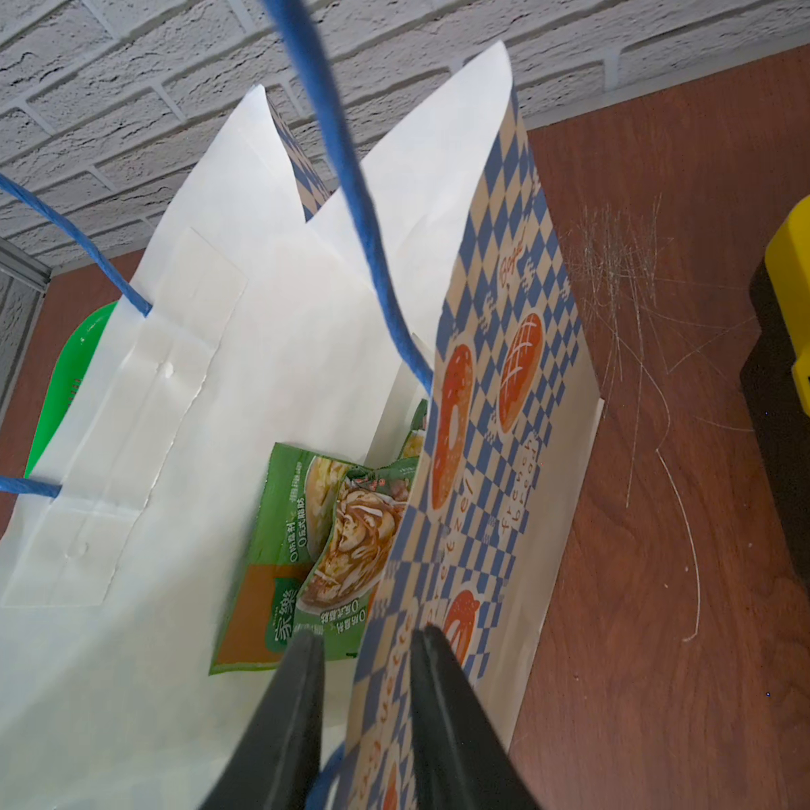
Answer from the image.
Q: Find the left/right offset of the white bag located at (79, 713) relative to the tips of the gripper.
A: 13.4 centimetres to the left
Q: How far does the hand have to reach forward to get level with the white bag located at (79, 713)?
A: 6.2 centimetres
